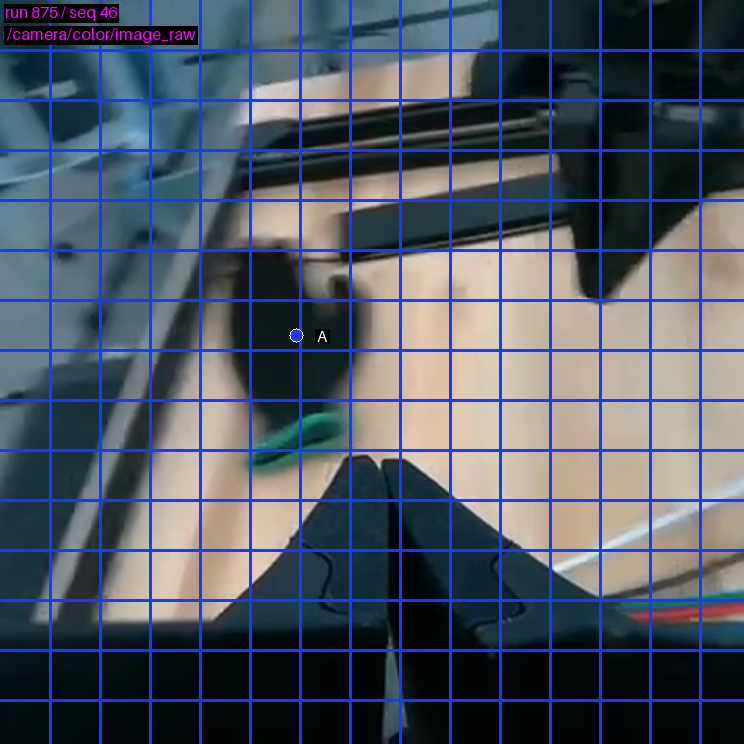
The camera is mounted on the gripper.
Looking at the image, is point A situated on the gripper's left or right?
left

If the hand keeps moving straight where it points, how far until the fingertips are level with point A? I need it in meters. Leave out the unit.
0.388

